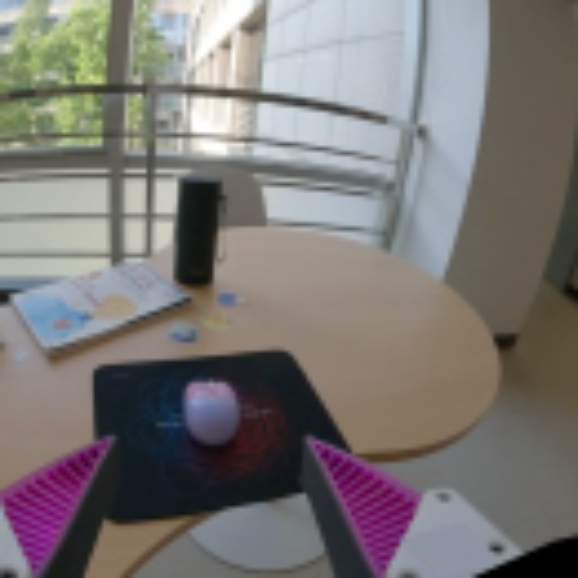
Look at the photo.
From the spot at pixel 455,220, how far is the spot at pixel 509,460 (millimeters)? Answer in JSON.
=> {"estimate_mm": 1134}
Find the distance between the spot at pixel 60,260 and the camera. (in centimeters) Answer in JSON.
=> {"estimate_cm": 177.0}
